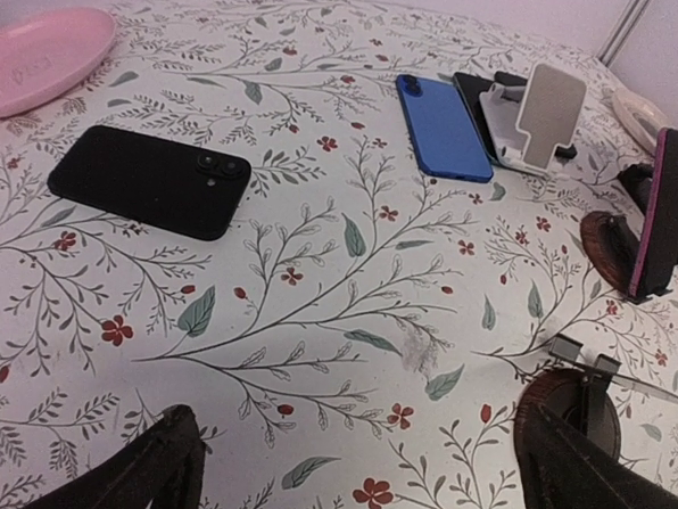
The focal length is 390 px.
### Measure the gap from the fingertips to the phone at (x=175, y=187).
0.209 m

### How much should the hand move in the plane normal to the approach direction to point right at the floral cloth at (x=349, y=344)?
0.007 m to the left, then 0.061 m down

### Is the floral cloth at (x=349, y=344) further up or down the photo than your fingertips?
up

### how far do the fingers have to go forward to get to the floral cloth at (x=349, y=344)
0.105 m

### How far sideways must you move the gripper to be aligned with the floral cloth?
0.007 m to the left

